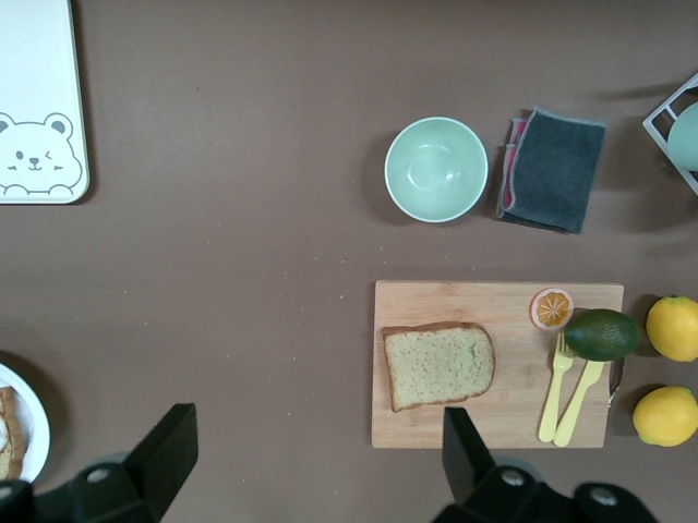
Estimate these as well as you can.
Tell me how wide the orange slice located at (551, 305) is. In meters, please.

about 0.056 m

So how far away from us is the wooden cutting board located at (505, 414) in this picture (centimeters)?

about 58.3 cm

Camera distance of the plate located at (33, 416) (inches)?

about 22.0 in

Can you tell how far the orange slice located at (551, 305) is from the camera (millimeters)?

about 552 mm

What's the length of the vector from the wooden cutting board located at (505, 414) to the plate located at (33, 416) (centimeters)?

about 63.9 cm

